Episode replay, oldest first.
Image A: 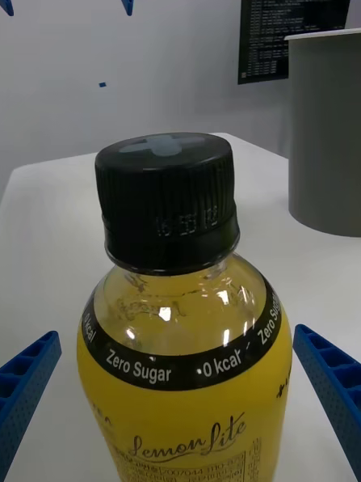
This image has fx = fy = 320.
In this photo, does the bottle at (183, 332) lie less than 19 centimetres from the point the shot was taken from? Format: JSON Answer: {"answer": true}
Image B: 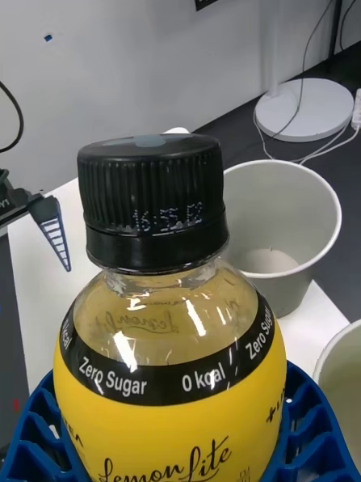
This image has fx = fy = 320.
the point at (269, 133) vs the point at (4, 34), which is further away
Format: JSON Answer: {"answer": "point at (269, 133)"}
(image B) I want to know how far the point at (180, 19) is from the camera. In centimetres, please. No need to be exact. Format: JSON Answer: {"answer_cm": 162}
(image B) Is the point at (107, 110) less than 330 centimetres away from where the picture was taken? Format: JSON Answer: {"answer": true}
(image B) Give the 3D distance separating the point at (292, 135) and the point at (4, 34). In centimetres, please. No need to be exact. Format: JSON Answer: {"answer_cm": 152}
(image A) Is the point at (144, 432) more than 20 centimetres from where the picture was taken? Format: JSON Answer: {"answer": false}
